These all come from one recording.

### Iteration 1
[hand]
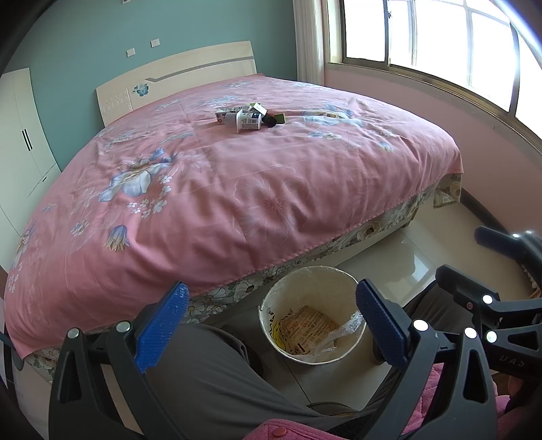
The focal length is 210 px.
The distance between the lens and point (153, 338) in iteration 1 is 6.7 centimeters.
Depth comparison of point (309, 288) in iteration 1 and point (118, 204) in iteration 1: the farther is point (309, 288) in iteration 1.

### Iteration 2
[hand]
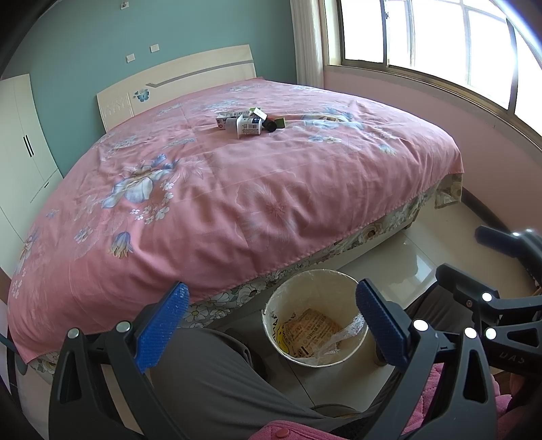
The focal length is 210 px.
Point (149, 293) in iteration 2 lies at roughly 29.7 centimeters from the camera.

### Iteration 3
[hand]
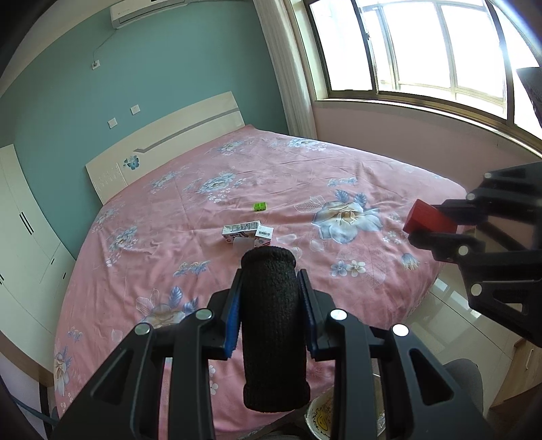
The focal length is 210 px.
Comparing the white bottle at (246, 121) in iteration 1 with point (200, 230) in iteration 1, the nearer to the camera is point (200, 230) in iteration 1.
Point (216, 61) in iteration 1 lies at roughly 165.2 centimeters from the camera.
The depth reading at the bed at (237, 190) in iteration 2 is 35.8 centimeters.
